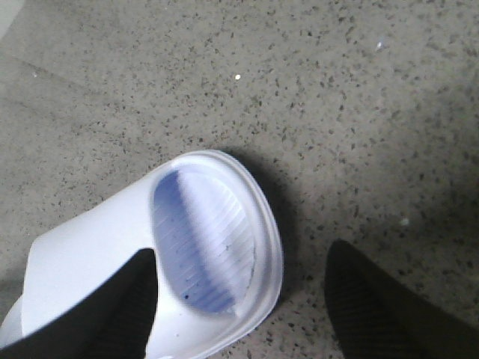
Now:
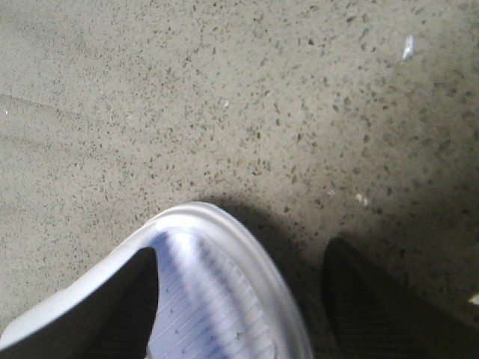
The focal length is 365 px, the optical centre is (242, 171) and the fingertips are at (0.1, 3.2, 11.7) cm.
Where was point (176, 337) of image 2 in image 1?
[173, 240]
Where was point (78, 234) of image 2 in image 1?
[94, 181]
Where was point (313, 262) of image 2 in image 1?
[291, 199]
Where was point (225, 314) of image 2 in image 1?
[219, 233]
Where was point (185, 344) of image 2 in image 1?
[180, 247]
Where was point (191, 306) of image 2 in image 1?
[189, 224]
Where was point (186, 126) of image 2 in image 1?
[201, 94]
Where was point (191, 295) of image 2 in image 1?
[191, 215]
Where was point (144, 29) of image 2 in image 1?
[174, 13]
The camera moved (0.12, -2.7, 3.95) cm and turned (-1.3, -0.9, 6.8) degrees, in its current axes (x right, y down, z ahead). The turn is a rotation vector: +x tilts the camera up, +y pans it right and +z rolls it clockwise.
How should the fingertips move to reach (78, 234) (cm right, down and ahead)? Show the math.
In image 1: (94, 181)
Lens distortion: small
Corrected for the turn = (94, 181) rotated by (1.3, 0.9, -6.8) degrees = (102, 190)
Parallax in y = 190 - 234 = -44 px
Pixels from centre = 190 - 171 = 19 px
Depth = (focal length × move down - pixels from centre × move ahead) / parallax = (365 × (-2.7) - 19 × 3.95) / (-44) = (-985.5 - 75.05) / (-44) = -1060.55 / (-44) = 24.1 cm
Right of the camera = (x - centre x) × depth / focal length = (78 - 242) × 24.1 / 365 = -10.8 cm
Down from the camera = (y - centre y) × depth / focal length = (234 - 171) × 24.1 / 365 = 4.2 cm
From the fingertips = (right, down, depth) - fingertips = (-10.8, 4.2, 24.1) - (0.1, 3.2, 11.7) = (-10.9, 1.0, 12.4) cm
Would closing now pinch that exact spot? no
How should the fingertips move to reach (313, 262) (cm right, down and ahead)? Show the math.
In image 1: (291, 199)
Lens distortion: small
Corrected for the turn = (291, 199) rotated by (1.3, 0.9, -6.8) degrees = (299, 184)
Parallax in y = 184 - 262 = -78 px
Pixels from centre = 184 - 171 = 13 px
Depth = (focal length × move down - pixels from centre × move ahead) / parallax = (365 × (-2.7) - 13 × 3.95) / (-78) = (-985.5 - 51.35) / (-78) = -1036.85 / (-78) = 13.3 cm
Right of the camera = (x - centre x) × depth / focal length = (313 - 242) × 13.3 / 365 = 2.6 cm
Down from the camera = (y - centre y) × depth / focal length = (262 - 171) × 13.3 / 365 = 3.3 cm
From the fingertips = (right, down, depth) - fingertips = (2.6, 3.3, 13.3) - (0.1, 3.2, 11.7) = (2.5, 0.1, 1.6) cm
Would closing now pinch that exact spot? maybe
